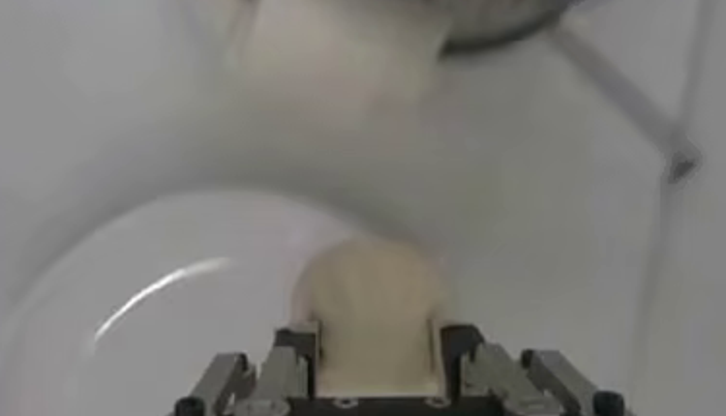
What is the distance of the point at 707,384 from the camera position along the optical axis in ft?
1.82

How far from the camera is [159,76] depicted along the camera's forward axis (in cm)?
43.7

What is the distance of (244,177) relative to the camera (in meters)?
0.45

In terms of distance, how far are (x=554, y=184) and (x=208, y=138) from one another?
0.908ft

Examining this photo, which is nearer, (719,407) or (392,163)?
(392,163)

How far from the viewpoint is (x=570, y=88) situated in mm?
530

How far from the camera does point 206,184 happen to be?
44.2 centimetres

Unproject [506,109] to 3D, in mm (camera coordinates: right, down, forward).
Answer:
(114, -79, 512)

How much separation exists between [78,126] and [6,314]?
0.13m

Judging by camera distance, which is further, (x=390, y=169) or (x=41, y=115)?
(x=390, y=169)

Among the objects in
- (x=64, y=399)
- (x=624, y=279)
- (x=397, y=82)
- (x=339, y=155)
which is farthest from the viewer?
(x=624, y=279)

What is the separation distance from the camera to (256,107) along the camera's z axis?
0.45 metres

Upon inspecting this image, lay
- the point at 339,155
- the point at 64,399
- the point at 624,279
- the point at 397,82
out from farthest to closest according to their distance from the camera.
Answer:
the point at 624,279, the point at 339,155, the point at 64,399, the point at 397,82

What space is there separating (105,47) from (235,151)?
11.2 centimetres

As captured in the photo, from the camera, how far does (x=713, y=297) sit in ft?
1.84

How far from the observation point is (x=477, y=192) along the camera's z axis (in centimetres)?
50.1

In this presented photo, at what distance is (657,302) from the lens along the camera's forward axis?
1.782 feet

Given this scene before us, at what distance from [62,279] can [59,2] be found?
0.608ft

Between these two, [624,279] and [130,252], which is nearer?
[130,252]

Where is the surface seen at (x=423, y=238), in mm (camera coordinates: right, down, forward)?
(45, 23, 487)

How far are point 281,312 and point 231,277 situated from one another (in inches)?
1.69

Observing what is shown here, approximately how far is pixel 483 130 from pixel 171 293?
0.27m

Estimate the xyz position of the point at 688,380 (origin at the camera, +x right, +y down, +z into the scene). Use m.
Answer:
(0.275, 0.146, 0.548)
